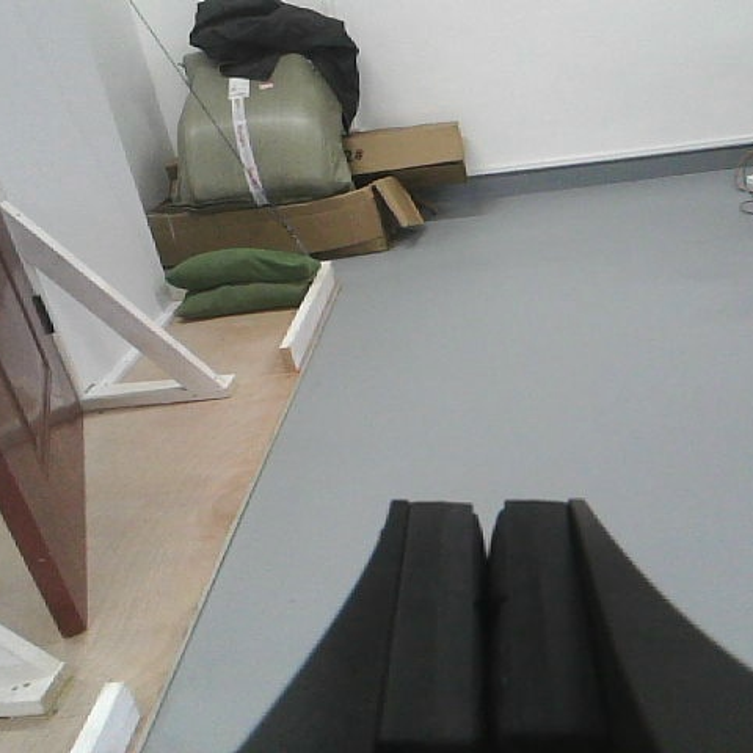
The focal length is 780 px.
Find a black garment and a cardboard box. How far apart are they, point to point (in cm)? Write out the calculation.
Black garment: at (245, 35), depth ≈ 285.8 cm
Cardboard box: at (422, 156), depth ≈ 307.1 cm
Difference across the image ≈ 73.5 cm
Depth difference = 307.1 − 285.8 = 21.3 cm
Straight-line distance = √(difference across the image² + depth difference²) = √(73.5² + 21.3²) = 76.5 cm
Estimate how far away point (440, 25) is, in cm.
312.6
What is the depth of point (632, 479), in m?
1.580
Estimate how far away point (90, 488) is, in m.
1.758
